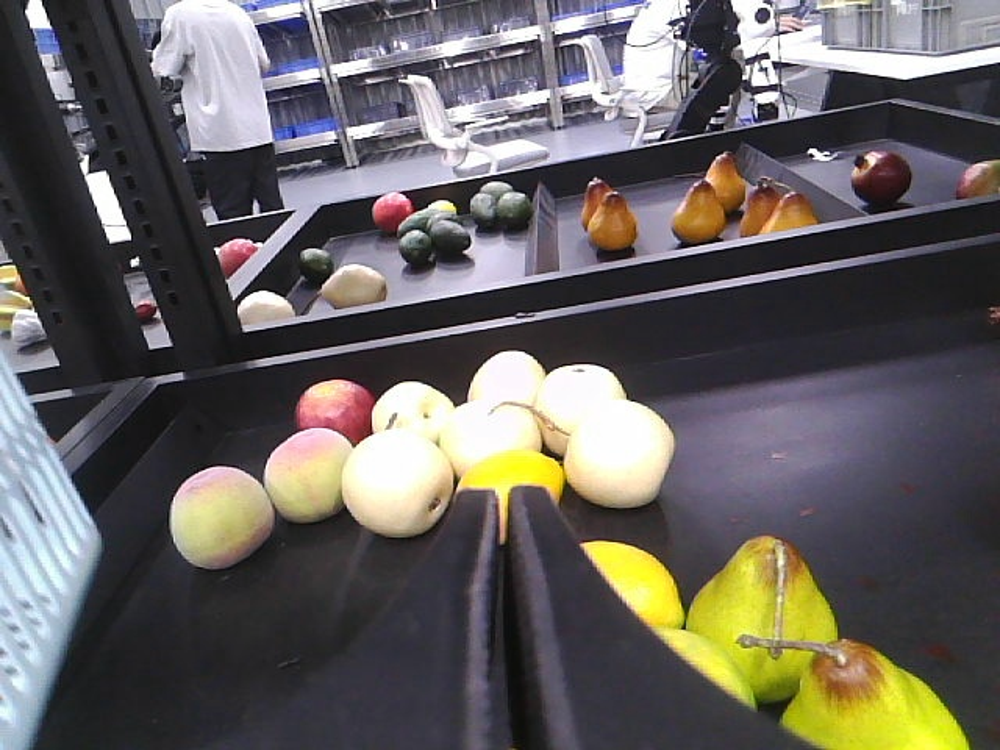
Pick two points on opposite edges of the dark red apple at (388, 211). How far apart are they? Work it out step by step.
Real span ≈ 8.4 cm
Edges: (377, 226), (404, 194)
Span in pixels = √((404 - 377)² + (226 - 194)²) = 42 px
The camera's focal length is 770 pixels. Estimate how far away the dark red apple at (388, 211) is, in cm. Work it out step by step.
Distance from the camera = focal length · real span / span in pixels = 770 · 8.4 / 42 = 154.0 cm
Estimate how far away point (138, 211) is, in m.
0.79
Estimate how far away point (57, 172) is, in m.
0.83
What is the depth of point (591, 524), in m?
0.58
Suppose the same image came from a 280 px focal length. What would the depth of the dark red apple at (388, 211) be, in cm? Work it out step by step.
Distance from the camera = focal length · real span / span in pixels = 280 · 8.4 / 42 = 56.0 cm
